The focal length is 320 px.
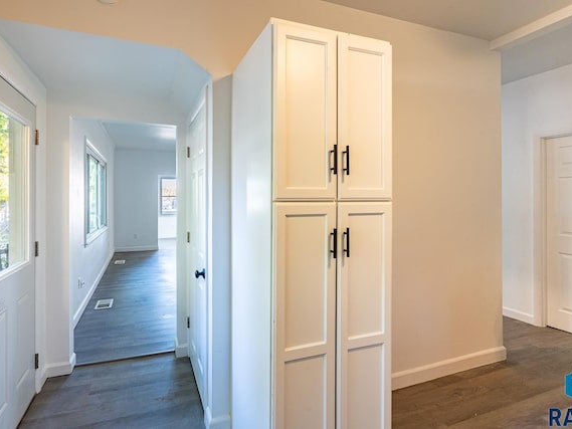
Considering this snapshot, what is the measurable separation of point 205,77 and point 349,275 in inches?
59.7

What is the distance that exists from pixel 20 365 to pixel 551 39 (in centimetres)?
477

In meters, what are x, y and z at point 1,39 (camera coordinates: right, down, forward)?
(-1.52, -0.94, 1.74)

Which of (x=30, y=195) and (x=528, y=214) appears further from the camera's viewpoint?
(x=528, y=214)

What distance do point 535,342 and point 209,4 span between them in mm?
4116

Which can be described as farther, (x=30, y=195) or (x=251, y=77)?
(x=30, y=195)

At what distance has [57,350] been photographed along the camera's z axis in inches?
103

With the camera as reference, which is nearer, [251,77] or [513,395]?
[251,77]

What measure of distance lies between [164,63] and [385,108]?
1430mm

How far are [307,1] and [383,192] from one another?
1501mm

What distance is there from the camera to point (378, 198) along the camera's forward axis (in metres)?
1.52

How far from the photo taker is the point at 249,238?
162 cm

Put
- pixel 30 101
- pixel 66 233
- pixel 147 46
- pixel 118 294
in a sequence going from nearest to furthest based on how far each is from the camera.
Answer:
1. pixel 147 46
2. pixel 30 101
3. pixel 66 233
4. pixel 118 294

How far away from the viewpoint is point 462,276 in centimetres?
269

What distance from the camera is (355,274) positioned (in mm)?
1477

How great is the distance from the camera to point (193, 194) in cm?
281

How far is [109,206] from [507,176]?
296 inches

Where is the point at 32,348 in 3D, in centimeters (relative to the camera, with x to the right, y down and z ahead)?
(-182, 96, 233)

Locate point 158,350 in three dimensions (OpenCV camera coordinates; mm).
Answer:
(-1223, 1299, 3105)

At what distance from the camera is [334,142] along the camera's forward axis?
4.66ft

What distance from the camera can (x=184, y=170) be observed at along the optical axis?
3.01 m

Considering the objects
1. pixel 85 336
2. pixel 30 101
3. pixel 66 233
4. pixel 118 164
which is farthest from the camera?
pixel 118 164

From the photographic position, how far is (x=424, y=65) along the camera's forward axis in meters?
2.54
